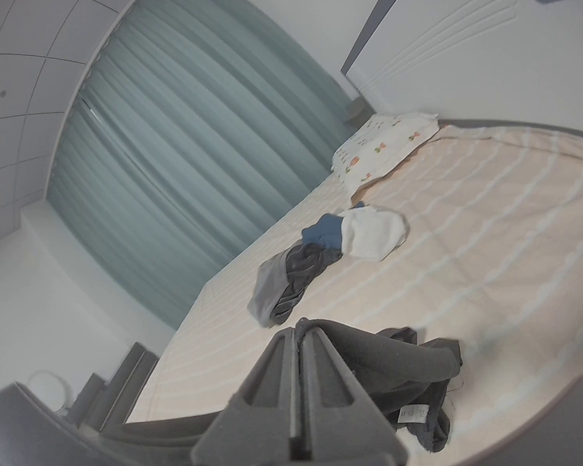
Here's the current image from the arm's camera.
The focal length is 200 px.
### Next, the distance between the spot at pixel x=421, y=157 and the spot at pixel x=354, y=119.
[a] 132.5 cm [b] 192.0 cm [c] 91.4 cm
c

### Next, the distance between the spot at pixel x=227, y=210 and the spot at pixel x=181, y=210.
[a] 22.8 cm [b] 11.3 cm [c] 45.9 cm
c

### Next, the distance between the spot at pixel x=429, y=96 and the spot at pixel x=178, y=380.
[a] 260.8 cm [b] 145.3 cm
b

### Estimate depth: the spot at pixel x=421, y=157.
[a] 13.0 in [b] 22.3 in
b

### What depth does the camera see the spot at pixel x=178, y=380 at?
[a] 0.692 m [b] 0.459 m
a

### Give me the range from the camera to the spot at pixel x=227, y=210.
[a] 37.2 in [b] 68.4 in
b

